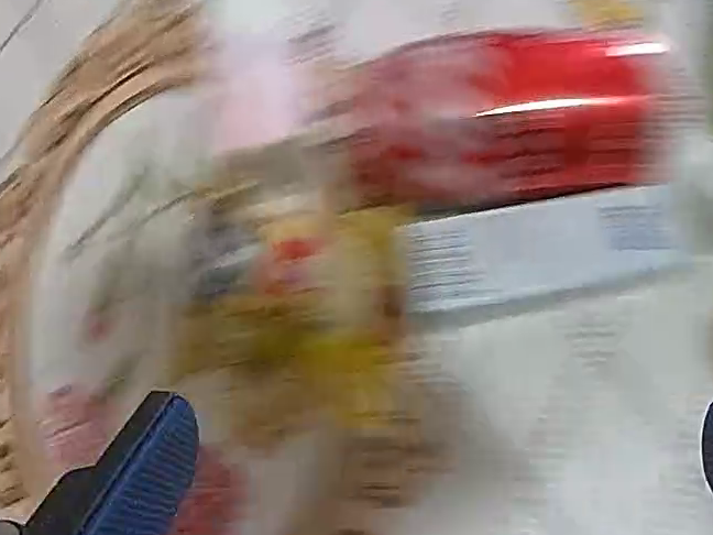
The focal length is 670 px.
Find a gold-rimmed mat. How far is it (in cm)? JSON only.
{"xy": [79, 253], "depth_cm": 26.1}
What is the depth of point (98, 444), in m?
0.23
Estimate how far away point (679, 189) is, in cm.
27.8
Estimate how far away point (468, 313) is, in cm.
25.2
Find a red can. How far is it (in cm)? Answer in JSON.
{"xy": [530, 110], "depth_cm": 22.5}
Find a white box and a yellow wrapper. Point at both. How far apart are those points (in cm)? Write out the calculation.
White box: at (541, 253), depth ≈ 23.5 cm
Yellow wrapper: at (321, 308), depth ≈ 21.1 cm
Offset across the image ≈ 7.5 cm
Depth offset = 23.5 − 21.1 = 2.4 cm
Total distance = √(offset across the image² + depth offset²) = √(7.5² + 2.4²) = 7.9 cm
